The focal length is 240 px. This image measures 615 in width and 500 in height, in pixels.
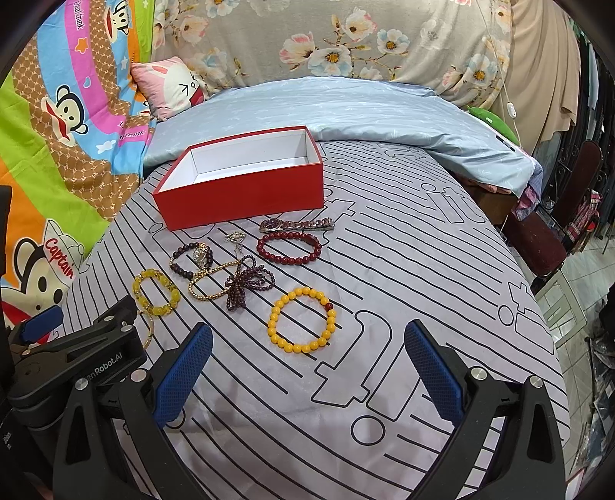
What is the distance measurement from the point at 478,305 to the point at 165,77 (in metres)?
1.245

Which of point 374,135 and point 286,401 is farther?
point 374,135

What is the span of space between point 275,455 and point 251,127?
59.7cm

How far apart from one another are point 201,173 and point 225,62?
95.0 cm

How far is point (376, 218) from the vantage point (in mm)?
298

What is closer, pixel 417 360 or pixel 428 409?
pixel 417 360

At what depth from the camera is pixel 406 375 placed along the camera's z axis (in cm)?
16.7

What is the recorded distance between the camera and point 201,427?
0.461ft

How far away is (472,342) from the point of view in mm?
177

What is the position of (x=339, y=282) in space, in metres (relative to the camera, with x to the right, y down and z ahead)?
(0.030, 0.024, 0.237)

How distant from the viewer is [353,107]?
0.613 meters

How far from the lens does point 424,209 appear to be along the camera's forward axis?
0.308 metres

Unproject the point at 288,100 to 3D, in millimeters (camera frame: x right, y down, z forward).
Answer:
(-72, -557, 705)

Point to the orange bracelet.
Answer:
(303, 320)

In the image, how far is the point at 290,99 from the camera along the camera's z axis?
712 millimetres

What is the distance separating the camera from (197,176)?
1.372 ft

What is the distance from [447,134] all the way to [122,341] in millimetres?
674

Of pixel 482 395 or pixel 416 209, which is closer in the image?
pixel 482 395
